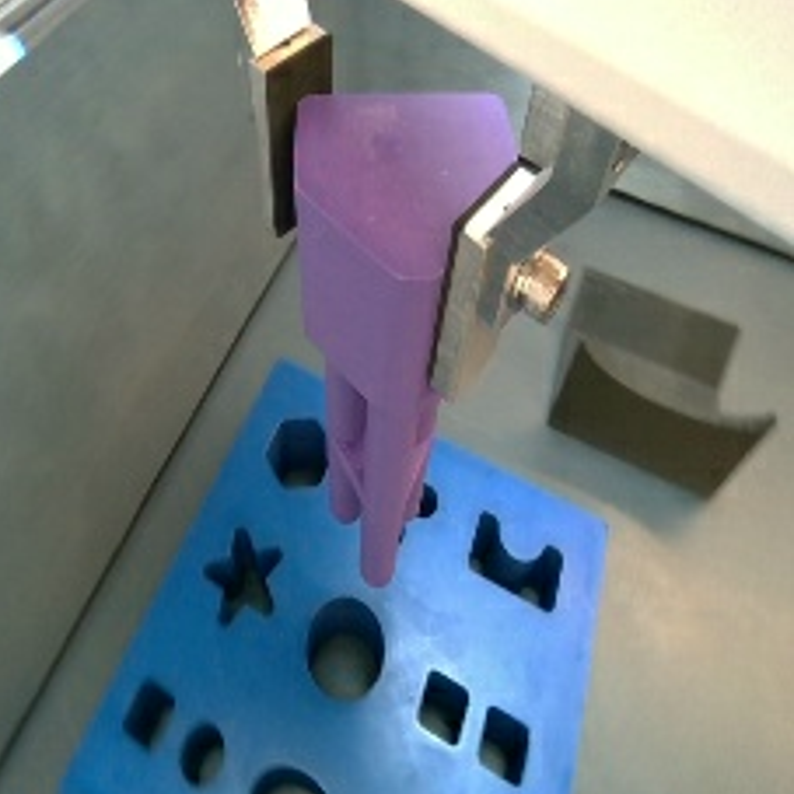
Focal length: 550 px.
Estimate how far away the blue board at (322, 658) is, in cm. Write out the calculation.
Actual size ≈ 22.6 cm
Edge pixels: (165, 579), (567, 783)
Size in the image = sqrt((567 - 165)^2 + (783 - 579)^2) = 451 px
Depth = focal length * actual size / size in the image = 550 * 22.6 / 451 = 27.6 cm
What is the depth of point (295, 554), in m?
0.321
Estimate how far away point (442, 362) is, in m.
0.138
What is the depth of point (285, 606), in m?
0.307
